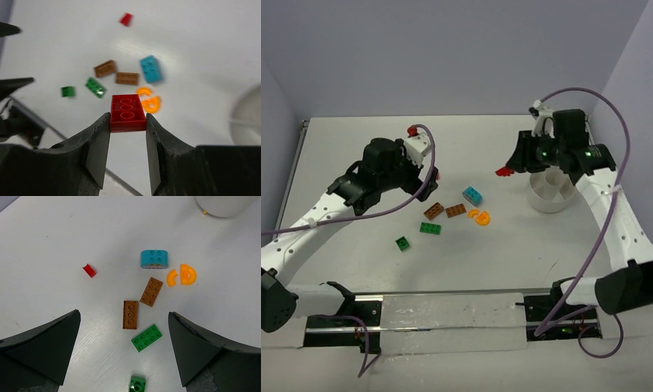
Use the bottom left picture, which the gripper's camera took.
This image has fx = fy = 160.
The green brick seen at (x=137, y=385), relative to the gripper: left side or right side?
right
